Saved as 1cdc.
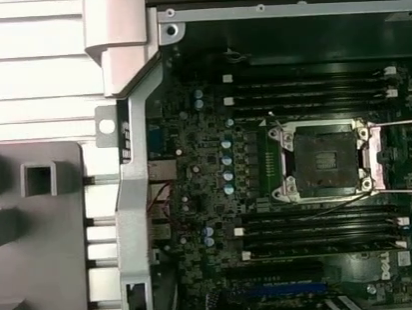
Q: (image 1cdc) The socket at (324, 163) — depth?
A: 364 millimeters.
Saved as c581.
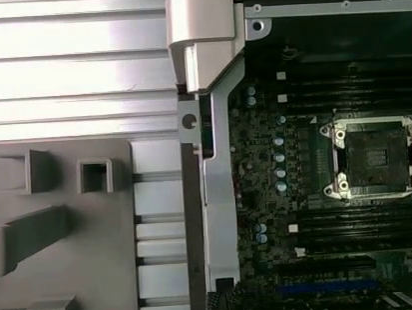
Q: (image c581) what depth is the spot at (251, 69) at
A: 368 millimeters.
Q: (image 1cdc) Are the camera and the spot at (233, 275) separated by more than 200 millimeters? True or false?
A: True.
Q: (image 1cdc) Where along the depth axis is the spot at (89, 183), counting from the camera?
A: 380 millimeters.
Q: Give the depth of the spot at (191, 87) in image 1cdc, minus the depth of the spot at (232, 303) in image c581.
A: 214 millimeters.
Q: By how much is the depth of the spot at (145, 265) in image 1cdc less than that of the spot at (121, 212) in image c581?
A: 164 millimeters.
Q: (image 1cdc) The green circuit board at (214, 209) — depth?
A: 362 millimeters.
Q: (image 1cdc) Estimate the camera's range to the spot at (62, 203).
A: 373 millimeters.
